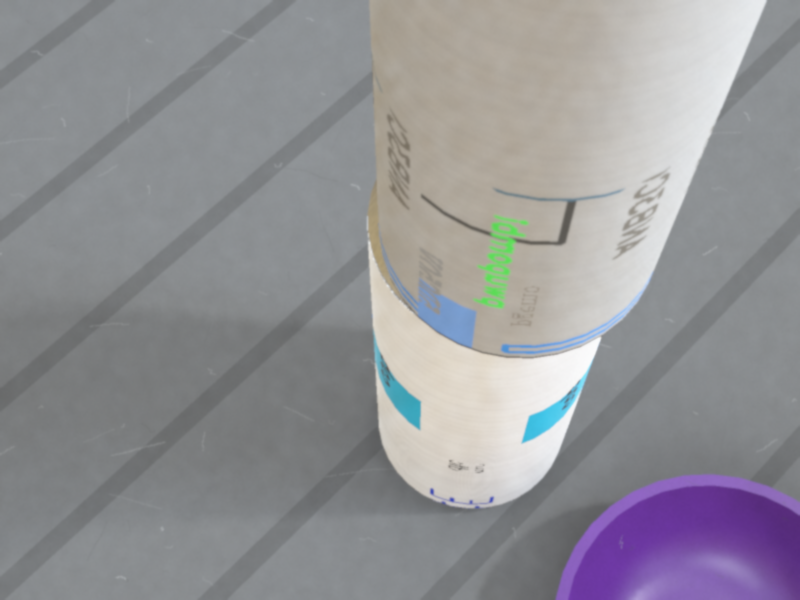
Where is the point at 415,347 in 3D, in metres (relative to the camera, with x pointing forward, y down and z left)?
(0.266, 0.010, -0.003)

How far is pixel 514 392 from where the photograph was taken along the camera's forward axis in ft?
0.90

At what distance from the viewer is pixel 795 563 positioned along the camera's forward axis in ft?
1.14

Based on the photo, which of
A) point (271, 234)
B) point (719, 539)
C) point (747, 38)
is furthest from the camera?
point (271, 234)

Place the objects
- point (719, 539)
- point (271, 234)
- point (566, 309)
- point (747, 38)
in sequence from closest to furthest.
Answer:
point (747, 38)
point (566, 309)
point (719, 539)
point (271, 234)

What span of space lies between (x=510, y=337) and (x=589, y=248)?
3.6 centimetres

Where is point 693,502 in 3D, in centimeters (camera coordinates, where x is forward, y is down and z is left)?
(34.7, 5.4, -7.9)

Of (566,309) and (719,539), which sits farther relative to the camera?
(719,539)

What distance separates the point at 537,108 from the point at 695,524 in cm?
21.9

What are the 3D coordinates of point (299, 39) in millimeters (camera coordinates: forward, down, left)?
(430, -87, 33)

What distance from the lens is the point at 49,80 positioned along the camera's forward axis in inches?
16.70

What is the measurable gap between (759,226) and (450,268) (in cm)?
21.8

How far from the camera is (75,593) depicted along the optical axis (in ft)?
1.17

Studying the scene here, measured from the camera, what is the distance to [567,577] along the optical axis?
33.2 cm

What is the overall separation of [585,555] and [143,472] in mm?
128

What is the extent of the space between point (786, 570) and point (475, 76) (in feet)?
0.77

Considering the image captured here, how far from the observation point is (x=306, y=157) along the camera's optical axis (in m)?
0.41

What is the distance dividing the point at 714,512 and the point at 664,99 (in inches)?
8.35

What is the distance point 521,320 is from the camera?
0.22 meters

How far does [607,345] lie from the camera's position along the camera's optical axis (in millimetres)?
386

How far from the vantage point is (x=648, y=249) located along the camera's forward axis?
21.1 centimetres

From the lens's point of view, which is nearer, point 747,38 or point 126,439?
point 747,38

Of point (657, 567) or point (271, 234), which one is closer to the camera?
point (657, 567)
